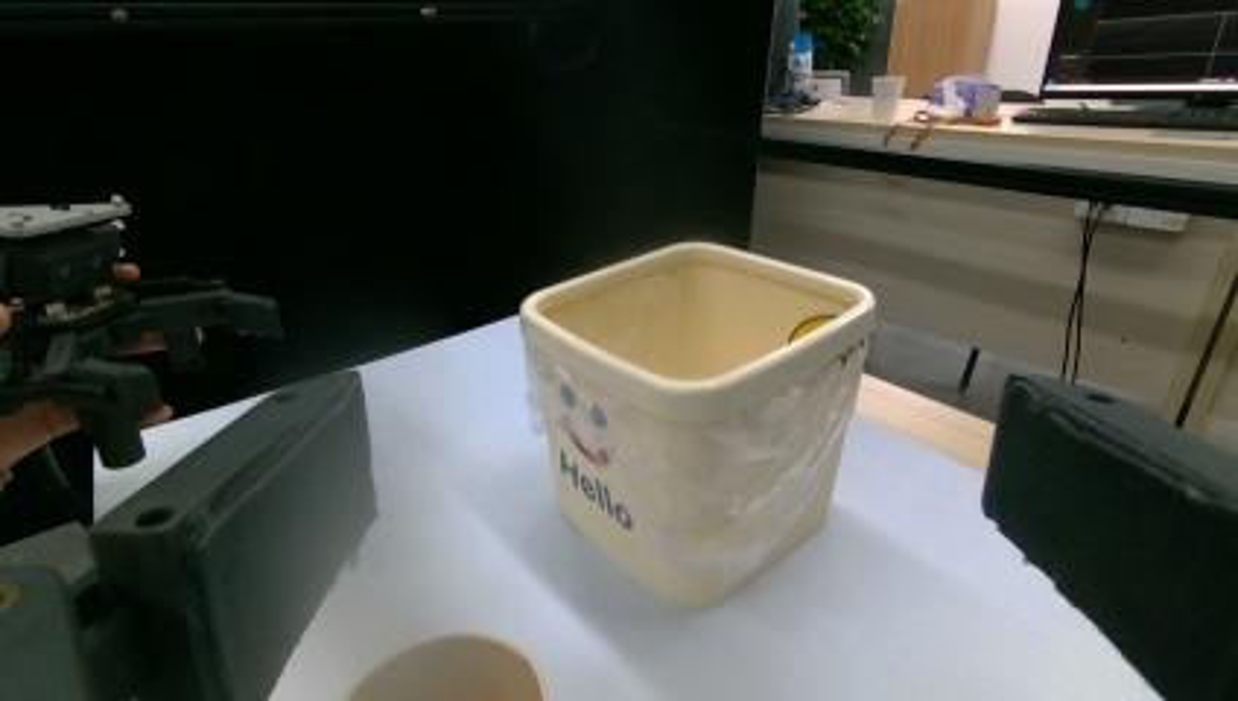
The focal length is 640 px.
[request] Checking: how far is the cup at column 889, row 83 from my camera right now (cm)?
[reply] Roughly 150.1 cm.
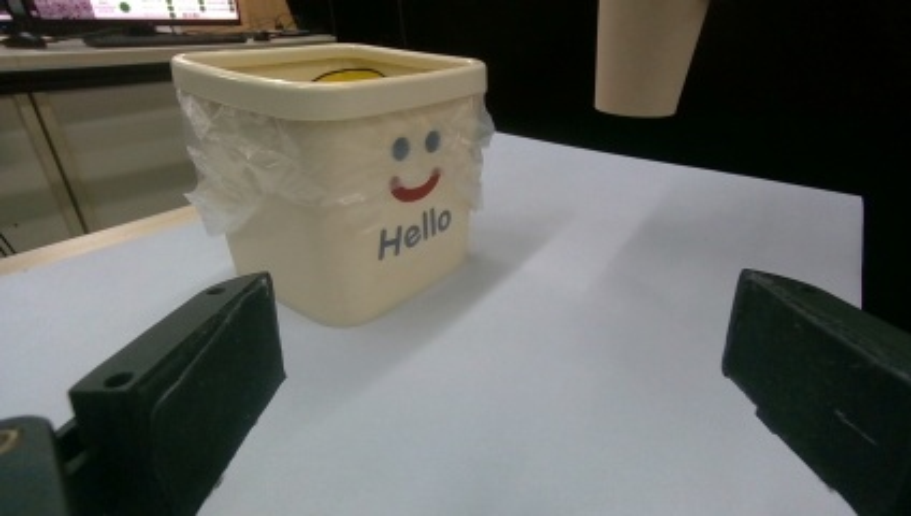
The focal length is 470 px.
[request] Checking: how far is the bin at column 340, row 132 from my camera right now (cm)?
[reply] Roughly 23.8 cm.
